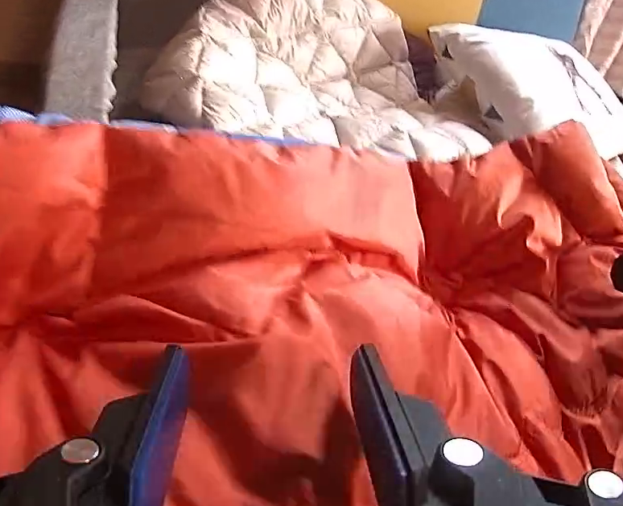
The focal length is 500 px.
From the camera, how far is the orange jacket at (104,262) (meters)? Roughly 0.149 meters
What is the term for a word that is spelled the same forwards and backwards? A palindrome
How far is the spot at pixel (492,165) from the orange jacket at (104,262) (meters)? Roughly 0.194 meters
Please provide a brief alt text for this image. Gripper above puffy, brightly coloured fabric
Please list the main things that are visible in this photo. The photo shows a puffy red-orange item, a quilted beige item, a white pillow with a dark design, and two dark gripper fingers.
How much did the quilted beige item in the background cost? The price of the quilted beige item cannot be determined from the photo.
